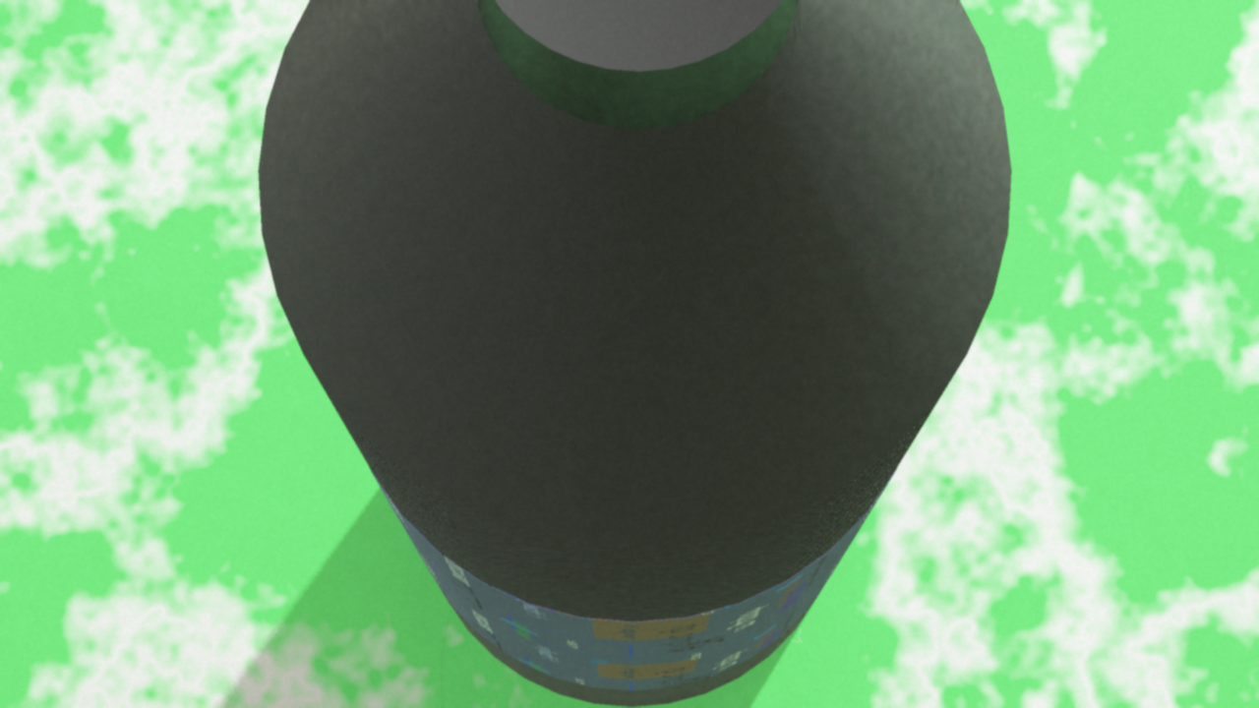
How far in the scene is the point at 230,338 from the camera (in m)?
0.523

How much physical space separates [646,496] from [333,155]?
0.050m

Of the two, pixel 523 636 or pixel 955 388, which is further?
pixel 955 388

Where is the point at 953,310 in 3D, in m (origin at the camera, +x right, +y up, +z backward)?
(0.036, 0.005, -0.278)

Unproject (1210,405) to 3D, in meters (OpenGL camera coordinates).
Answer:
(0.122, -0.011, -0.520)

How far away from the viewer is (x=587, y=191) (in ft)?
0.778

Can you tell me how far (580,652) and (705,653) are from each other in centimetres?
2.4

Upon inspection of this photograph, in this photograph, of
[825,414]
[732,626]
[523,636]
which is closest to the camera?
[825,414]

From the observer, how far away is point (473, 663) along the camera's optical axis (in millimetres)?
508

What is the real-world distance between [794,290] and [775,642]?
0.764 feet

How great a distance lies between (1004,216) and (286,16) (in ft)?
0.933

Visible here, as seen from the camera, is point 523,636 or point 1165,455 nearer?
point 523,636

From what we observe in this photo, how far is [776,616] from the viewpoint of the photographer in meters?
0.409

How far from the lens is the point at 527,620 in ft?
1.250

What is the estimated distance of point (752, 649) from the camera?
45.0 centimetres

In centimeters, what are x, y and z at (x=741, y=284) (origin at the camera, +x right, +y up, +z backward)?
(1.1, 0.7, -24.9)

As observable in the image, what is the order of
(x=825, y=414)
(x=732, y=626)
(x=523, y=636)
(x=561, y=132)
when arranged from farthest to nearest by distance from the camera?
(x=523, y=636) > (x=732, y=626) > (x=825, y=414) > (x=561, y=132)

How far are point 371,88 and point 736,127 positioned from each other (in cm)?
4.6

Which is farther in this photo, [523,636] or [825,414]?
[523,636]

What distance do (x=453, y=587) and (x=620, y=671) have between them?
4.1cm

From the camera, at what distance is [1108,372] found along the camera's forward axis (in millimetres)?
522

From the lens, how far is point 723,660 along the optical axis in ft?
1.451

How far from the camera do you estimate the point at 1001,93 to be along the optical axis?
53.5 centimetres
